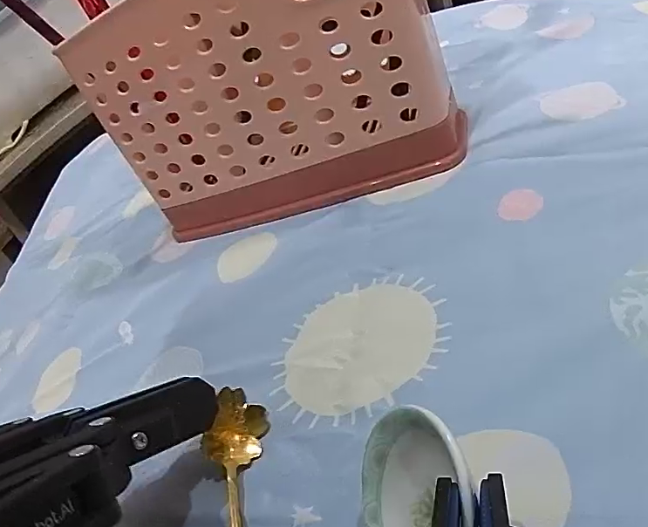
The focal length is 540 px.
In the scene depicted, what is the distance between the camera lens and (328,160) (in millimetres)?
274

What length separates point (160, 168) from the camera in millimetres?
303

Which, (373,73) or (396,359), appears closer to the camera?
(396,359)

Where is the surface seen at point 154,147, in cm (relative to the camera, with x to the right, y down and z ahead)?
(-9.7, -6.7, 29.1)

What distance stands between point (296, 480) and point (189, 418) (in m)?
0.042

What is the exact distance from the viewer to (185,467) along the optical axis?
0.664ft

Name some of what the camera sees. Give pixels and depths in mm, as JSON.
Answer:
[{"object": "gold spoon", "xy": [235, 464], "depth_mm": 188}, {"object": "white ceramic spoon", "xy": [410, 464], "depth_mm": 130}]

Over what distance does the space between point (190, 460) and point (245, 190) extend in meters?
0.149

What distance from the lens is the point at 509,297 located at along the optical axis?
18.9cm

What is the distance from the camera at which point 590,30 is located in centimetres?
31.5

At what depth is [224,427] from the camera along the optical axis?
193 millimetres

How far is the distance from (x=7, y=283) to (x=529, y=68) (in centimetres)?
47.8

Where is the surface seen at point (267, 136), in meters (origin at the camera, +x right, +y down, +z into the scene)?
(-0.031, -0.064, 0.270)

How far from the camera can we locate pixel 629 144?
0.716 ft

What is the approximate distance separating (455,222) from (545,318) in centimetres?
7.0

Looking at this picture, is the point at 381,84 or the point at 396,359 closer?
the point at 396,359

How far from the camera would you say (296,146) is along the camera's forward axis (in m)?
0.272

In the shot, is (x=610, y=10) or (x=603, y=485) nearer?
(x=603, y=485)
